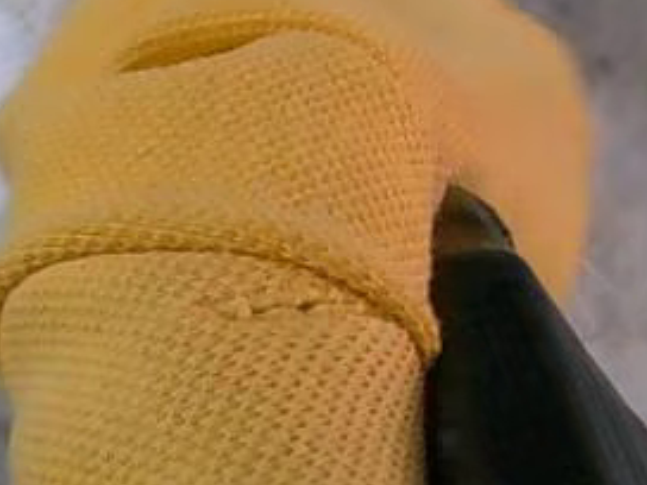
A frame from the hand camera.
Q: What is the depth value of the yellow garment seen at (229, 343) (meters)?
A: It's roughly 0.058 meters from the lens.
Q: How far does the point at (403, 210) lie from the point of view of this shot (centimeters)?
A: Approximately 7.0 centimeters.
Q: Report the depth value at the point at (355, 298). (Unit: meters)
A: I'd estimate 0.063 meters.
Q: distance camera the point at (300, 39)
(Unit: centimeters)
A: That's 7.7 centimeters.
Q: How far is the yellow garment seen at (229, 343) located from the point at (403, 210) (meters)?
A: About 0.018 meters.
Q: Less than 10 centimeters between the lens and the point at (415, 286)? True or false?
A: True.
